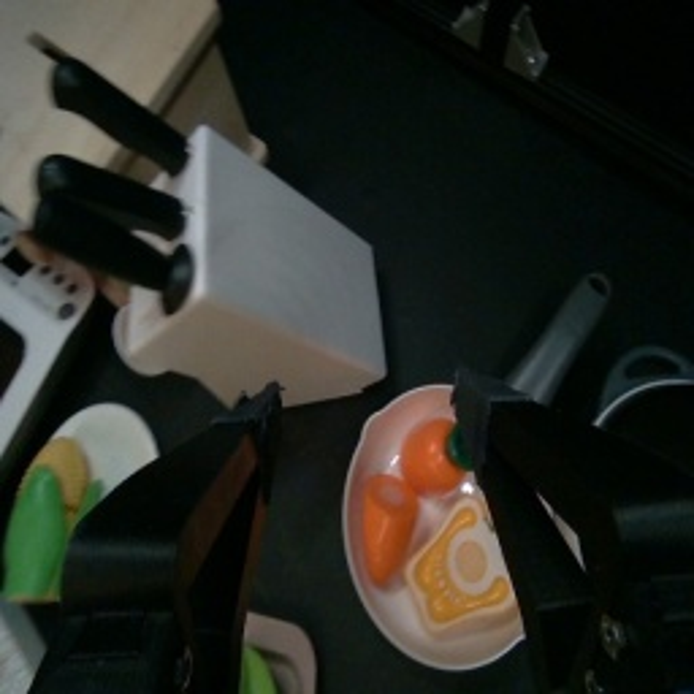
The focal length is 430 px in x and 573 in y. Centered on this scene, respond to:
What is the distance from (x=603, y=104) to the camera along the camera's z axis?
356mm

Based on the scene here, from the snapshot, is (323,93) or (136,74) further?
(323,93)

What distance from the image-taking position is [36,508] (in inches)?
10.01

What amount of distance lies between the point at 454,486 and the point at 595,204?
0.690 feet

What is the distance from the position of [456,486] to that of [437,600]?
5.1cm

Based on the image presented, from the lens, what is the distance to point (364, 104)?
398mm

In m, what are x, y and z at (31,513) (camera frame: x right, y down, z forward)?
(-0.191, 0.076, 0.253)

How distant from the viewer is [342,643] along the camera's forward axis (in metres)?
0.26

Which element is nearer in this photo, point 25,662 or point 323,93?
point 25,662

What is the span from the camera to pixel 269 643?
0.23 m

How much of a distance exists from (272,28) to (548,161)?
0.30 metres

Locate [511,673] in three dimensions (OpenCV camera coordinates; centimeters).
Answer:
(9.4, 14.4, 24.6)

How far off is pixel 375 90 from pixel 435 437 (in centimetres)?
26.4

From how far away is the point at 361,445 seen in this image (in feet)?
0.91

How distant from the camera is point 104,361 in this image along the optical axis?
35.0 centimetres

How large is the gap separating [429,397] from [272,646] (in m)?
0.14

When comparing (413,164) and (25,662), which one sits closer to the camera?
(25,662)

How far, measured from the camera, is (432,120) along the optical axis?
38.2 centimetres

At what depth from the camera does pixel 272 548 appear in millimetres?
287

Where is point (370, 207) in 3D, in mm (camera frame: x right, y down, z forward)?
(18, -87, 361)

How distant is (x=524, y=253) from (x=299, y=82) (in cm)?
24.9
